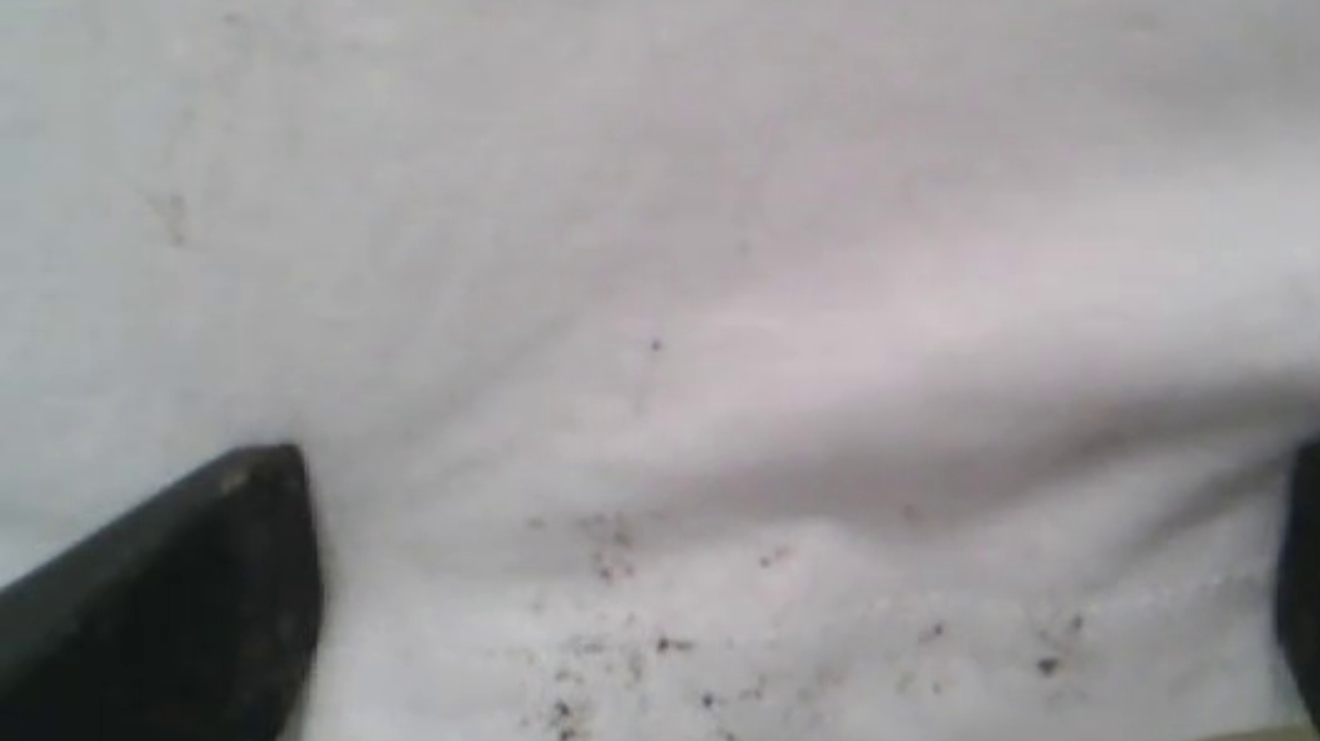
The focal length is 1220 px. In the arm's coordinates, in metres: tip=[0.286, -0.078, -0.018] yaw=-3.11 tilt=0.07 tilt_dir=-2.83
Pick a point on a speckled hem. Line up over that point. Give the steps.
Speckled hem: at (799, 642)
Where the gripper would land: (810, 536)
Offset right in the picture ≈ -0.001 m
Offset up in the picture ≈ -0.008 m
Picture right, in the arm's axes = (cos(yaw), sin(yaw)) = (cos(-3.11), sin(-3.11)) = (-1.000, -0.032)
Picture up, in the arm's axes = (-sin(yaw), cos(yaw)) = (0.032, -1.000)
Move = offset right * picture right + offset up * picture up = -0.001 * (-1.000, -0.032) + (-0.008) * (0.032, -1.000) = (0.001, 0.008) m
Target = tip + move = (0.286, -0.078) + (0.001, 0.008) = (0.287, -0.070) m
Distance to move = sqrt(0.001^2 + 0.008^2) = 0.008 m
Already lined up (within 0.02 m)? 0.008 < 0.02, so yes
